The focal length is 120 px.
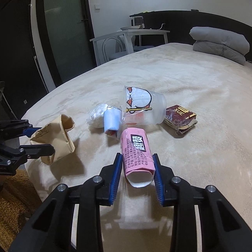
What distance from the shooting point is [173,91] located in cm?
28.4

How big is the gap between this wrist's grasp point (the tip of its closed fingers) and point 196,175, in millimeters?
89

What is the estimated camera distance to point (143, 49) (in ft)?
4.592

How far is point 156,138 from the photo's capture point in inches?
7.84

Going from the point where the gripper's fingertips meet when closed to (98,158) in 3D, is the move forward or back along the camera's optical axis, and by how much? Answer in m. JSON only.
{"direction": "forward", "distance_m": 0.065}

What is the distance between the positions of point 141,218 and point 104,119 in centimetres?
15.4

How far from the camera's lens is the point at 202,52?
34.40 inches

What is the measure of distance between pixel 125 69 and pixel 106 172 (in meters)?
0.510

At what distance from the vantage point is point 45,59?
3.004 ft

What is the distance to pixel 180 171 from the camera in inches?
5.62

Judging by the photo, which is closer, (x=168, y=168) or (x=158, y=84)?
(x=168, y=168)

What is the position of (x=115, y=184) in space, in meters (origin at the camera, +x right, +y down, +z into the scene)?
(-0.008, 0.044, 0.082)

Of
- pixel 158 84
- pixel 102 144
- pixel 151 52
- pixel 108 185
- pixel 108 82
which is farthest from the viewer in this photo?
pixel 151 52

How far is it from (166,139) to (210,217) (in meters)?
0.160

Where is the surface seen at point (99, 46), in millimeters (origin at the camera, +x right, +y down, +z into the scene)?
(-345, -977, 1215)

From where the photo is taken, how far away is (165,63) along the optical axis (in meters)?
0.535

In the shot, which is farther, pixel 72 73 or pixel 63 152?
pixel 72 73

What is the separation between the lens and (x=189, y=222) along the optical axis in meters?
0.038

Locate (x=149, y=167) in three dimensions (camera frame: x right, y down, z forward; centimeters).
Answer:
(1.9, 3.4, 9.3)

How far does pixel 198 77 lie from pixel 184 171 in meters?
0.378

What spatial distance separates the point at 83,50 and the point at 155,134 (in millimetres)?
1536

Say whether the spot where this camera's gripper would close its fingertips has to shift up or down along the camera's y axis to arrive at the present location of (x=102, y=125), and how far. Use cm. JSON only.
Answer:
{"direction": "up", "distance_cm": 4.0}

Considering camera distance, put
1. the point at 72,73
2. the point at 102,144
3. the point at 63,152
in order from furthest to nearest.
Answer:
the point at 72,73 > the point at 102,144 > the point at 63,152

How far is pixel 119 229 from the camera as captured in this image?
0.112 meters

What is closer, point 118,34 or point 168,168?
point 168,168

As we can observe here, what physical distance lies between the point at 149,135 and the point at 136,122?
0.039 m

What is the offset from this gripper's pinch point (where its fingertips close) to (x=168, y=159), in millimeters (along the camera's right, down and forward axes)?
(50, 10, 34)
